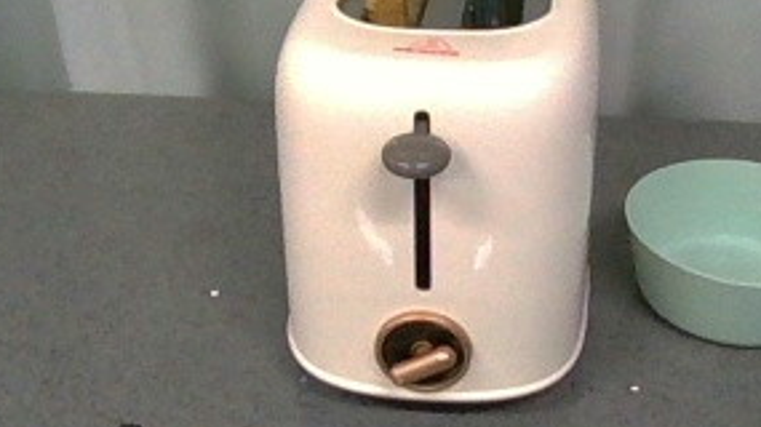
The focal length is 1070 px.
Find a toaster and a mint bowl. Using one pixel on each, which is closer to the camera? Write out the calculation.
Toaster: pixel (433, 140), depth ~ 37.7 cm
Mint bowl: pixel (748, 246), depth ~ 58.2 cm
Compare the depths: 37.7 < 58.2
Closer: toaster
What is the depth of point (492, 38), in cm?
40.1
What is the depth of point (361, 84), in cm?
38.6
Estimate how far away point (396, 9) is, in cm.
43.9
